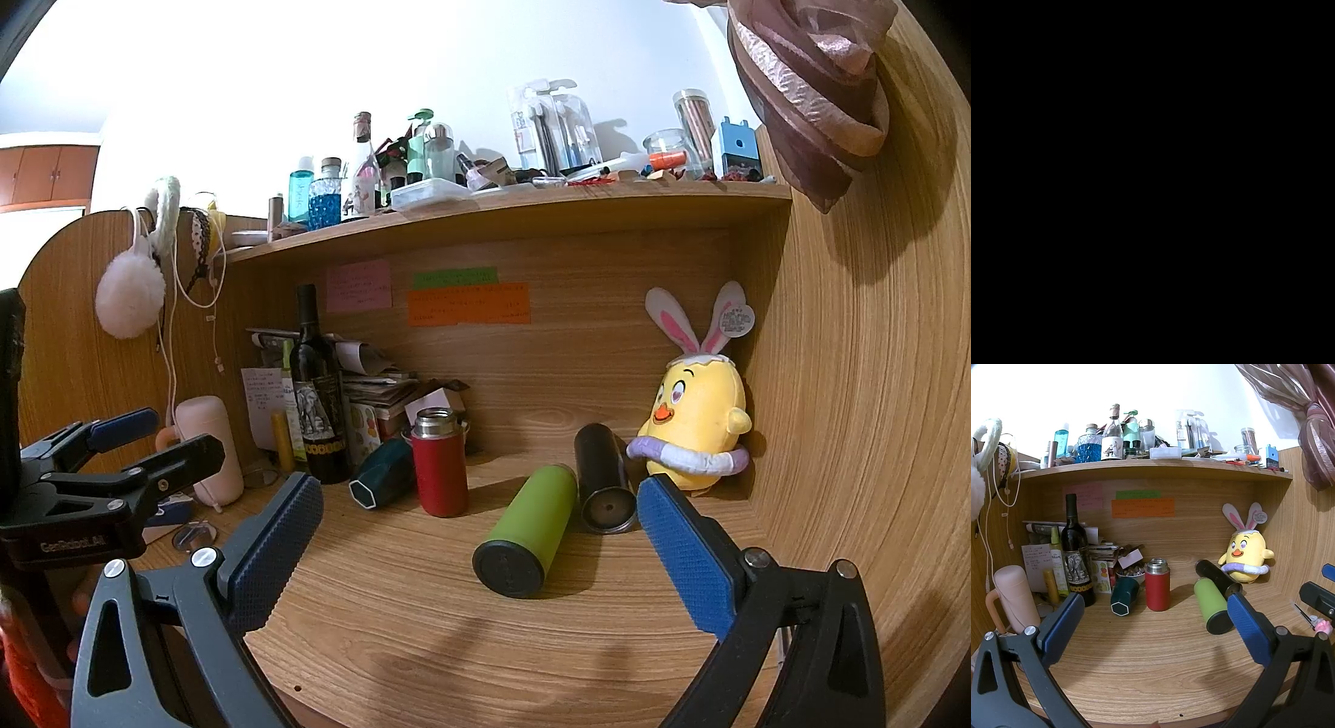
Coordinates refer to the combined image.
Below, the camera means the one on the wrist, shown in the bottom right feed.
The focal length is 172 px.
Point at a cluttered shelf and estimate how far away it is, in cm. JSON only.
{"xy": [1150, 465], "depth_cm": 32.6}
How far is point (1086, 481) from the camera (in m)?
0.52
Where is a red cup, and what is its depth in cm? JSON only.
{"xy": [1157, 588], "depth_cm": 39.5}
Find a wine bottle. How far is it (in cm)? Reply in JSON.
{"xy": [1076, 554], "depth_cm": 38.2}
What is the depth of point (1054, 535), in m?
0.40
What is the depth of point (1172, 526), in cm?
59.2
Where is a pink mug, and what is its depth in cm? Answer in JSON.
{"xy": [1016, 598], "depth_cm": 25.0}
